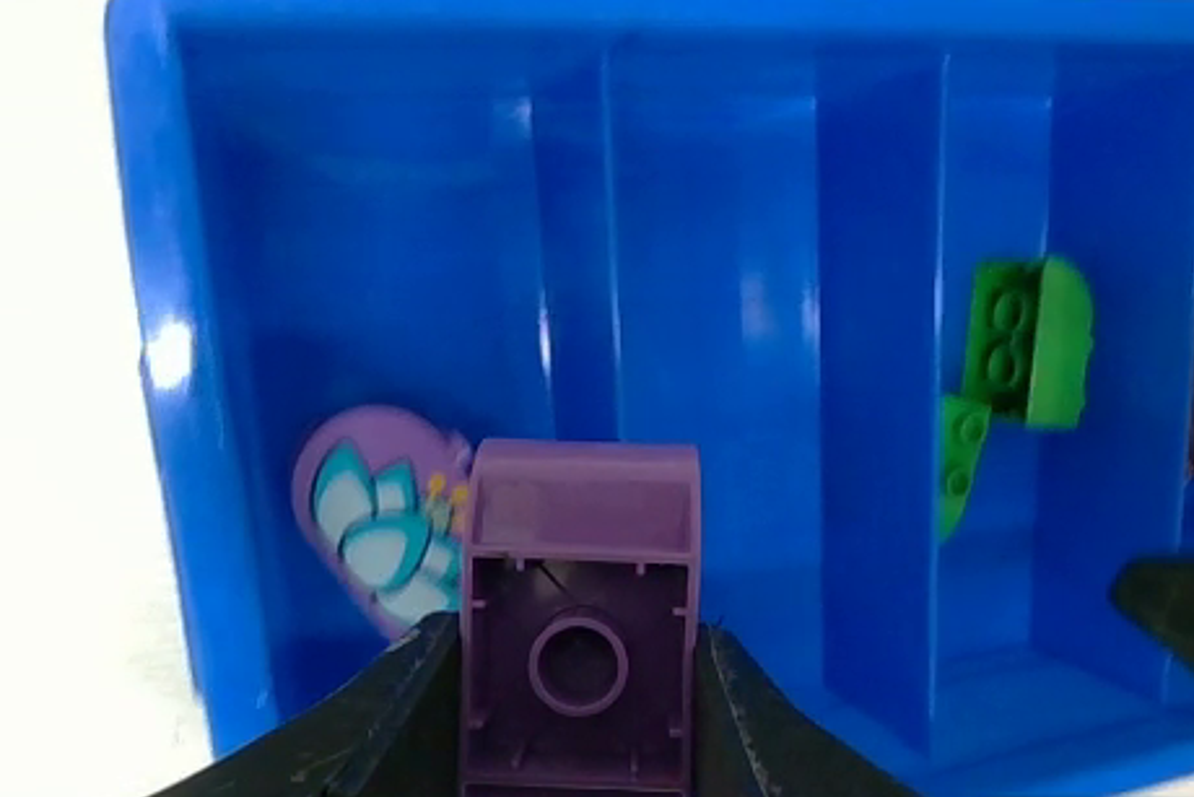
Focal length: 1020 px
Looking from the camera, where would a wedge on the green end brick at (1029, 307) stop it from drifting sideways into the purple brick at (580, 580), left or right?
(A) right
(B) left
=> B
To narrow the gap between the green end brick at (1029, 307) and the purple brick at (580, 580) by nudging only the purple brick at (580, 580), which side of the purple brick at (580, 580) do you touch, left or right, in the camera's view?
(A) right
(B) left
=> B
